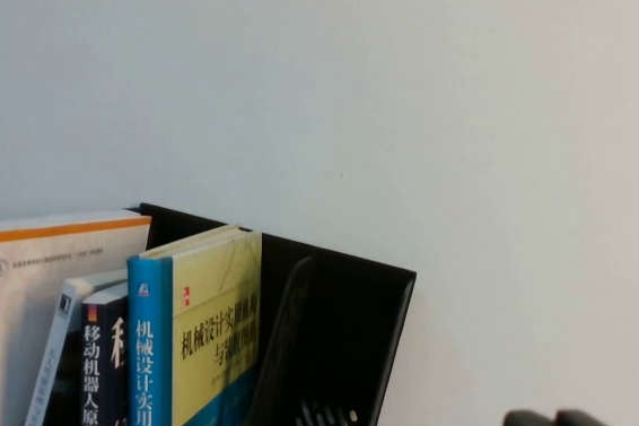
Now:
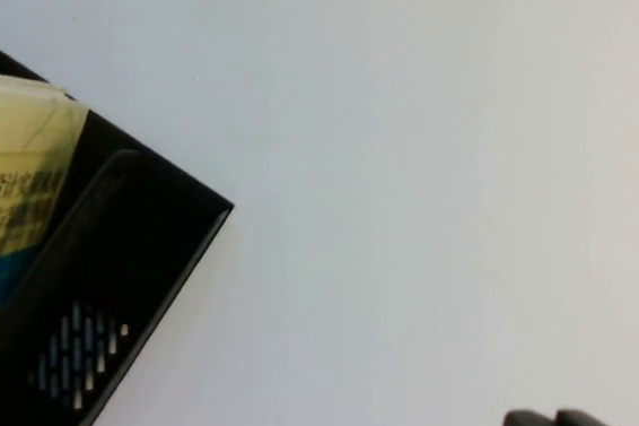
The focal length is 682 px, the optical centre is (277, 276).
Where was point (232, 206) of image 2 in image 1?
[414, 274]
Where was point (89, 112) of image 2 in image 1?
[263, 235]
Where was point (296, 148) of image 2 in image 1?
[456, 198]
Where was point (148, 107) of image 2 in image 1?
[310, 212]
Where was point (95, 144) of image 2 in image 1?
[275, 263]
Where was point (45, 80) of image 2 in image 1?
[221, 223]
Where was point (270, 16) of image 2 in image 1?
[390, 92]
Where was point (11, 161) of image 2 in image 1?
[214, 304]
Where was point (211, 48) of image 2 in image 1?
[347, 140]
